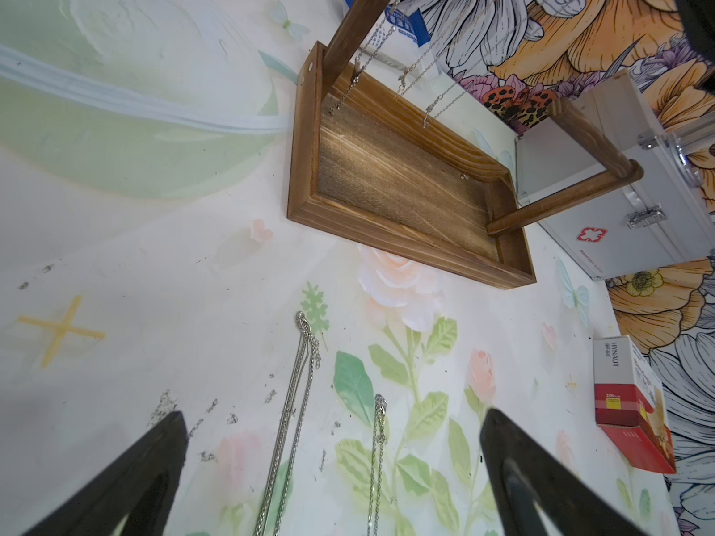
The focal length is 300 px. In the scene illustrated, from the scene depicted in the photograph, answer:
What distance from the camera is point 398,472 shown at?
22.7 cm

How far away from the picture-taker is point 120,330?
0.489ft

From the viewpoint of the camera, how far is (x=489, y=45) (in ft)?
1.590

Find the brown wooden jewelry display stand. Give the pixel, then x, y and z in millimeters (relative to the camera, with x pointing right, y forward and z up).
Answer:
(406,199), at (50, 322, 68)

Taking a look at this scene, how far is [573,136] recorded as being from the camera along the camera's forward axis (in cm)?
24.0

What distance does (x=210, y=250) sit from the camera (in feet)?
0.614

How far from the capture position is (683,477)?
0.567 m

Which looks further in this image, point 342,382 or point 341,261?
point 341,261

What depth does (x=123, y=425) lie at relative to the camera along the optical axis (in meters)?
0.140

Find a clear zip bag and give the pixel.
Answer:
[108,96]

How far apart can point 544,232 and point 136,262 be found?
576 mm

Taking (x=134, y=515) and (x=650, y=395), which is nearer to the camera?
(x=134, y=515)

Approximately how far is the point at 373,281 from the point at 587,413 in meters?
0.379

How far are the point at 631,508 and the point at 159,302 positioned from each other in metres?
0.601

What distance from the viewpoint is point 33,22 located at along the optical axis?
0.525ft

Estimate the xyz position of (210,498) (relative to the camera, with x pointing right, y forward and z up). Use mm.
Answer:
(-77, 154, -112)

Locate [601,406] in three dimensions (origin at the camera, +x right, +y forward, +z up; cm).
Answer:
(33.5, 44.5, -17.8)

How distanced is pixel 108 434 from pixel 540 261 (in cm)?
53.7

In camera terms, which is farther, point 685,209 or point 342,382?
point 685,209
